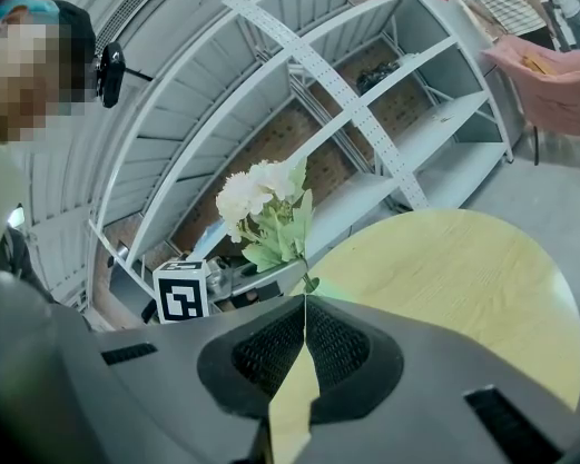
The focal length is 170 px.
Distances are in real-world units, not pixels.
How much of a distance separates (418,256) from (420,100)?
1.728m

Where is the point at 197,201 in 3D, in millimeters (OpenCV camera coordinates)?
(-907, -278, 1539)

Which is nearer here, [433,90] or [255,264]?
[255,264]

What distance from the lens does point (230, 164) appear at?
4.554ft

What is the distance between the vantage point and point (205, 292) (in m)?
0.171

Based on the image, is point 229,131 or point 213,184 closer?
point 229,131

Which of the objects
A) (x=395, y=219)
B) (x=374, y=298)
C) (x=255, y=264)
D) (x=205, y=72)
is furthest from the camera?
(x=205, y=72)

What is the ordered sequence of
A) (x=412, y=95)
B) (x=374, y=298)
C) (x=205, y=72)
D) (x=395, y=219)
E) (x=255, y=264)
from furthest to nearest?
(x=412, y=95), (x=205, y=72), (x=395, y=219), (x=374, y=298), (x=255, y=264)

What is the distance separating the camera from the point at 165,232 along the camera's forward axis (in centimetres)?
146.6

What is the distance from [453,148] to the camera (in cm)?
102.5

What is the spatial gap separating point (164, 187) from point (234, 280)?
3.140ft

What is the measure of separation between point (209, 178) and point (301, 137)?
86.9 cm

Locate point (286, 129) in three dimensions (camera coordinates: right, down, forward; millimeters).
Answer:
(-42, -848, 1251)

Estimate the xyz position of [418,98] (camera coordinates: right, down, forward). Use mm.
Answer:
(1155, -1212, 995)

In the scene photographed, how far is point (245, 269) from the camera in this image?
24.6cm

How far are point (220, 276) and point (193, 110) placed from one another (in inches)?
56.84

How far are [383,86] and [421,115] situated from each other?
37.54 inches

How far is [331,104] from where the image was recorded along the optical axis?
1120 mm

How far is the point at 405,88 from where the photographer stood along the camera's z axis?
985 mm

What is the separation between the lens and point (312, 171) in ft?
4.530

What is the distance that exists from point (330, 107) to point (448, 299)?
58.24 inches

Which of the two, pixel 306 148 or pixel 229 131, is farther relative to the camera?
pixel 229 131

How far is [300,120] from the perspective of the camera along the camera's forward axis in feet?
3.988
